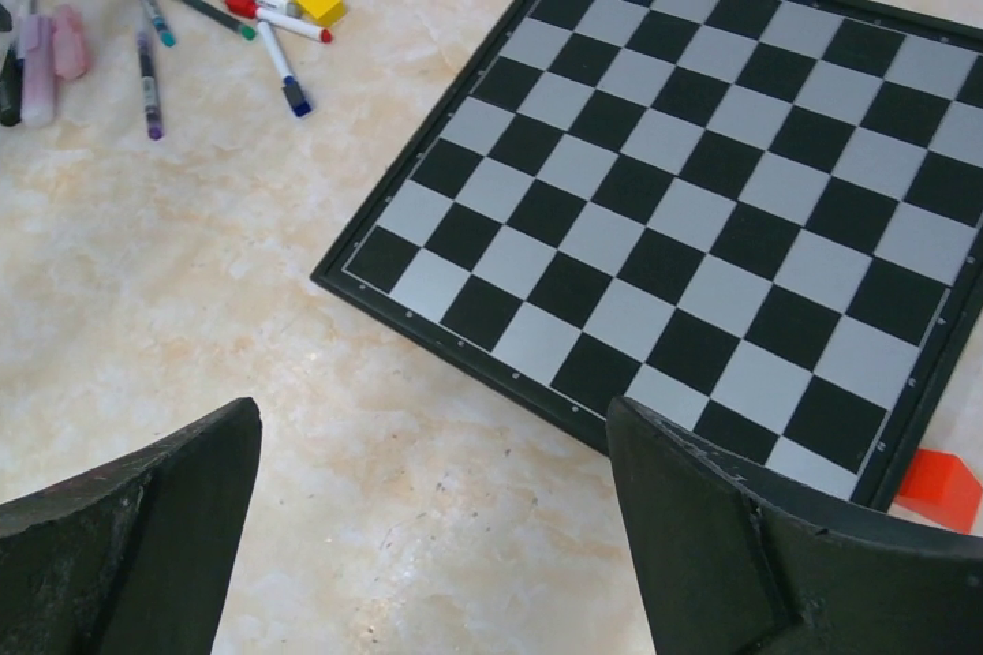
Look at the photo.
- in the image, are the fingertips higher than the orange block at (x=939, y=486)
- yes
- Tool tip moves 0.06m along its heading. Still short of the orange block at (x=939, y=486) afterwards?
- no
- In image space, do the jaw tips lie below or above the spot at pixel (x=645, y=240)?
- below
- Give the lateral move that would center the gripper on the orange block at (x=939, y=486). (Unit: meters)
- 0.221m right
